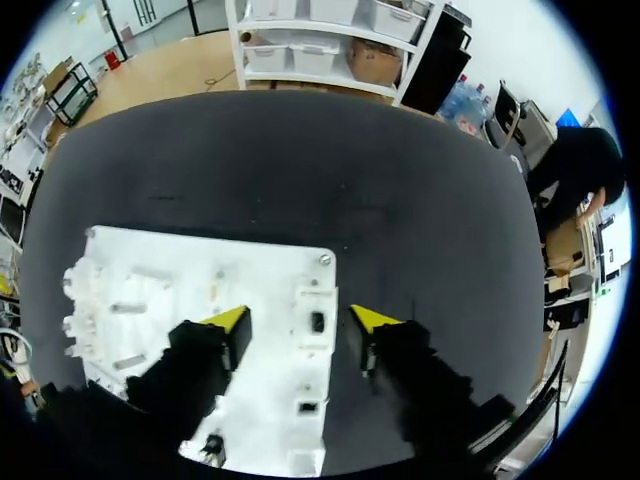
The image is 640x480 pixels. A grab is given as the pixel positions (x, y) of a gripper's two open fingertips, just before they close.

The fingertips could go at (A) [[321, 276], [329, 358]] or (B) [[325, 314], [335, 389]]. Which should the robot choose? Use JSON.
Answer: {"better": "A", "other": "finger_hits_object"}

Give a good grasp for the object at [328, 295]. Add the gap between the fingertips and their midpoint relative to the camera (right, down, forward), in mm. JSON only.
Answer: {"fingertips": [[279, 318], [344, 320]], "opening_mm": 51, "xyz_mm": [3, 66, 154]}

